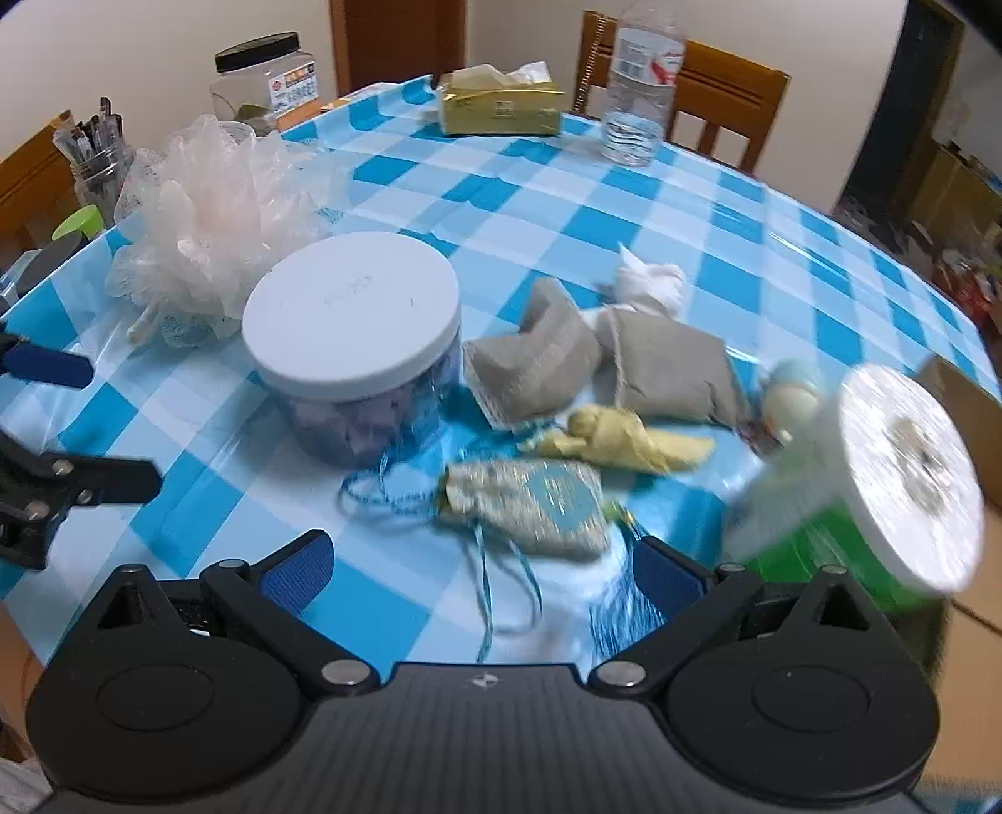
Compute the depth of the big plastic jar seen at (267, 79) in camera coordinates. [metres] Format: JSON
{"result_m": 0.310}
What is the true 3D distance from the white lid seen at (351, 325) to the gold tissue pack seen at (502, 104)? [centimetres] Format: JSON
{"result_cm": 38.1}
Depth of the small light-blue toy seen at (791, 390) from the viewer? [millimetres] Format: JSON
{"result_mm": 209}
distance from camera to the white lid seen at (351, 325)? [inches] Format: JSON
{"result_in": 6.9}
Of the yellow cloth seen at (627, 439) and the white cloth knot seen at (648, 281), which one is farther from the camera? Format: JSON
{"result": "white cloth knot"}
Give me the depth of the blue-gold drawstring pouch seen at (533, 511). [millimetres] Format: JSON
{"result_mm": 185}
